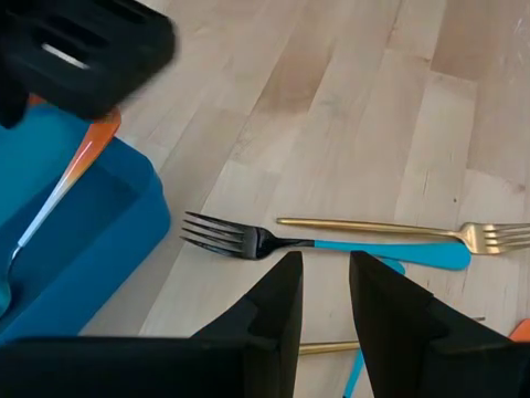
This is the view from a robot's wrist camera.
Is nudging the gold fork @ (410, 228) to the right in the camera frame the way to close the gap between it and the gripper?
no
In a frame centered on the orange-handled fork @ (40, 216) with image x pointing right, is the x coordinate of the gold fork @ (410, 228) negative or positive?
positive
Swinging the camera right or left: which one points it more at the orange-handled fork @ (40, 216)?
left
